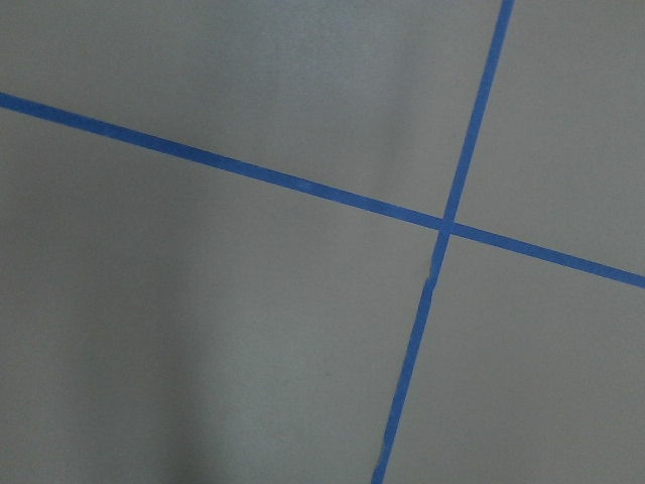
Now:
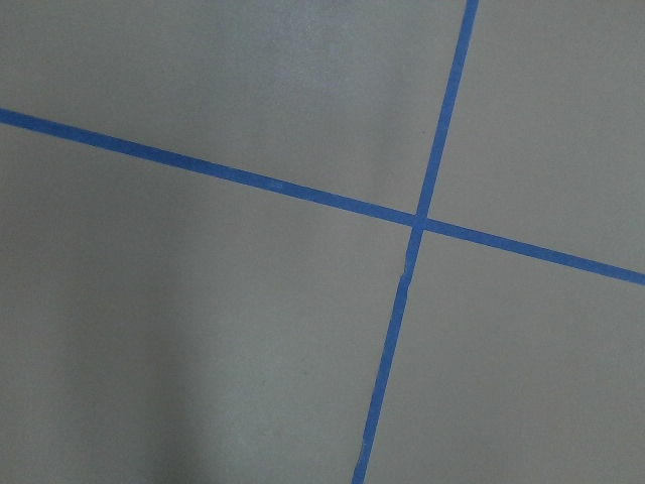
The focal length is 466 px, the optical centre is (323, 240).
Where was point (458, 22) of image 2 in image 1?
[491, 24]
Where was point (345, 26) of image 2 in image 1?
[377, 26]
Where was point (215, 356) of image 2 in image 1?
[237, 355]
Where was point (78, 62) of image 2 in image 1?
[109, 55]
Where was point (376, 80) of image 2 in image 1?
[407, 81]
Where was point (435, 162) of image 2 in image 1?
[464, 166]
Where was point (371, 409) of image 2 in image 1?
[391, 413]
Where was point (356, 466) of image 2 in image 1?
[375, 469]
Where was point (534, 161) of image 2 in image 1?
[563, 168]
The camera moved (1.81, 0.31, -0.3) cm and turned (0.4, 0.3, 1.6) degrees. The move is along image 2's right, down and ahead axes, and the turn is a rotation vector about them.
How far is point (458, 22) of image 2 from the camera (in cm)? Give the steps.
Match in image 1: (491, 24)
Lens distortion: small
Corrected for the turn = (491, 24) rotated by (-0.4, -0.3, -1.6) degrees = (482, 24)
Shift in x = 482 - 458 = 24 px
Pixels from centre = 482 - 323 = 159 px
Depth = (focal length · move right - pixels from centre · move ahead) / shift = (466 · 1.81 - 159 · (-0.3)) / 24 = (843.46 - (-47.7)) / 24 = 891.16 / 24 = 37.1 cm
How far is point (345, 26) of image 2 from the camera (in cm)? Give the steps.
Match in image 1: (377, 26)
Lens distortion: small
Corrected for the turn = (377, 26) rotated by (-0.4, -0.3, -1.6) degrees = (368, 29)
Shift in x = 368 - 345 = 23 px
Pixels from centre = 368 - 323 = 45 px
Depth = (focal length · move right - pixels from centre · move ahead) / shift = (466 · 1.81 - 45 · (-0.3)) / 23 = (843.46 - (-13.5)) / 23 = 856.96 / 23 = 37.3 cm
